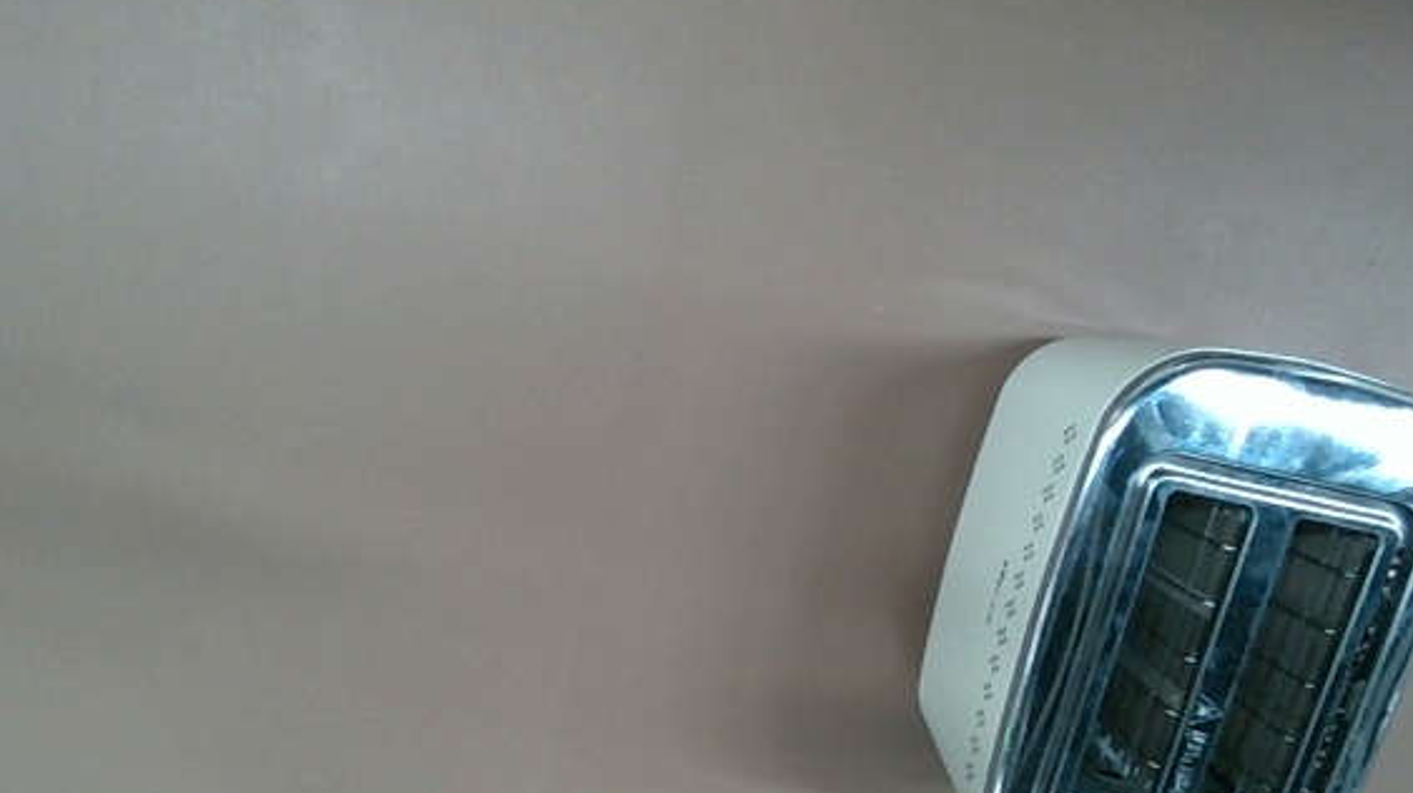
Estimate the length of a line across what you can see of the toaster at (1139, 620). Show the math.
Physical span ≈ 20.9 cm
Edges: (948, 559), (1393, 701)
Apparent span = √((1393 − 948)² + (701 − 559)²) = 467 px
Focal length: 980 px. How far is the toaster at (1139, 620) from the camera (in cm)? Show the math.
Distance = focal length × physical span ÷ apparent span = 980 × 20.9 ÷ 467 = 43.9 cm
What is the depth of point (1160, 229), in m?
0.523
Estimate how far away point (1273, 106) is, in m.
0.507
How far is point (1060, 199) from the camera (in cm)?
52.1
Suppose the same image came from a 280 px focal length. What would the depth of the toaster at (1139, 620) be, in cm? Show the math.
Distance = focal length × physical span ÷ apparent span = 280 × 20.9 ÷ 467 = 12.5 cm
